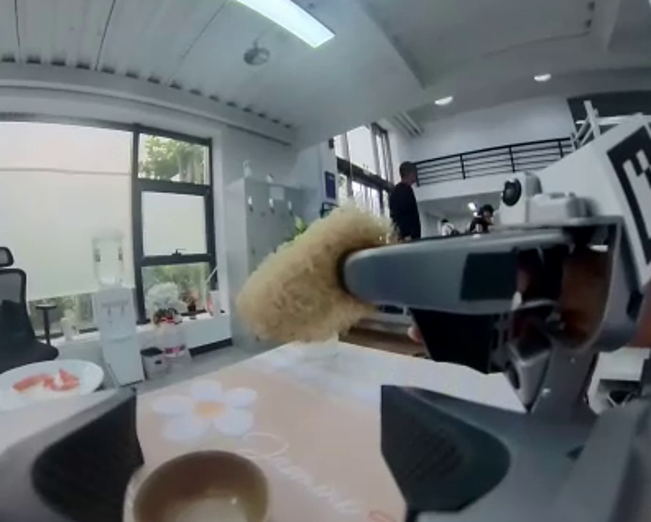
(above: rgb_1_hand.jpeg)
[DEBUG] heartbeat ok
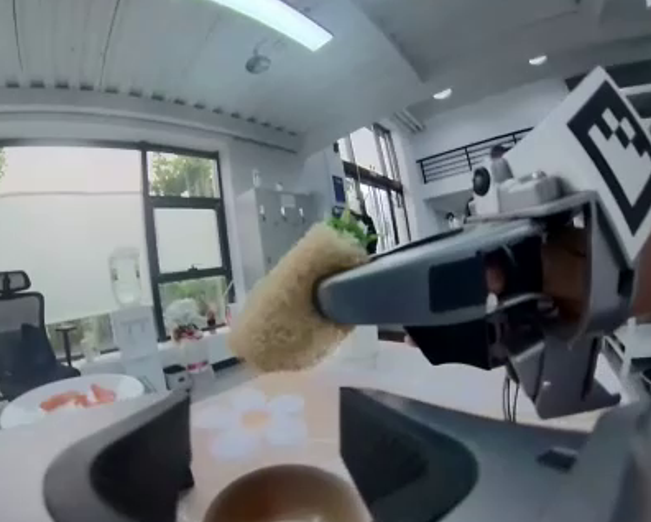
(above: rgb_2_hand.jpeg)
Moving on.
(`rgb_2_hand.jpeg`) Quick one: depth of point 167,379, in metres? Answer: Depth: 1.67 m.
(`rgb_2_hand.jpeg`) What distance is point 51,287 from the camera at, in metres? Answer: About 1.39 m.
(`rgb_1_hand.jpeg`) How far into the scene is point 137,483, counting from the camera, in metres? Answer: Looks like 0.17 m.
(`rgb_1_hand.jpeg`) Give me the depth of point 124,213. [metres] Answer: Point 124,213 sits about 2.00 m away.
